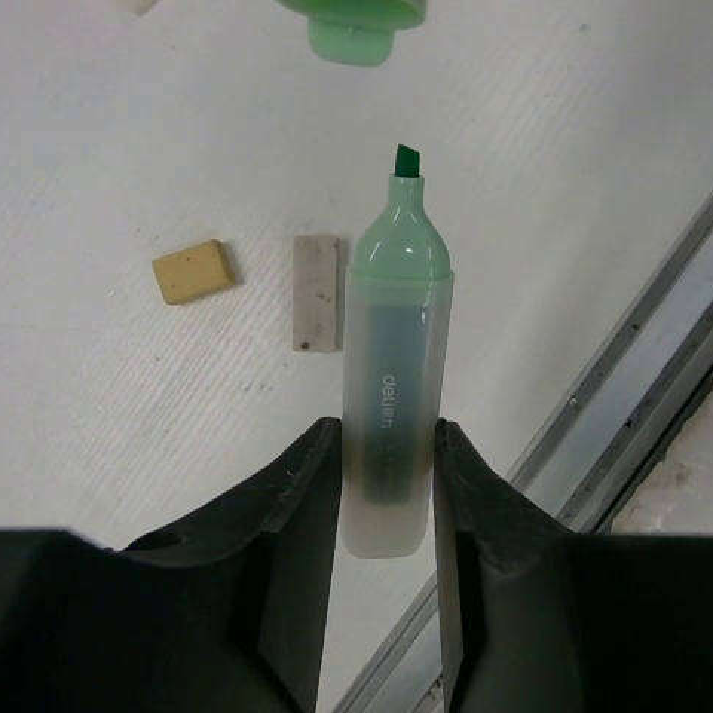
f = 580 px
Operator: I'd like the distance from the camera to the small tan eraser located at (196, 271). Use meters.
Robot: 0.270 meters.
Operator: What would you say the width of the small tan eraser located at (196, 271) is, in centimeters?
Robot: 2.2 centimeters.
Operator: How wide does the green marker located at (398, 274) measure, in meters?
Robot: 0.023 meters.
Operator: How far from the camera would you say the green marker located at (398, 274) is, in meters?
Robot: 0.121 meters.
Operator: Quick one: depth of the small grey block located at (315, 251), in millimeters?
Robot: 267 millimeters.
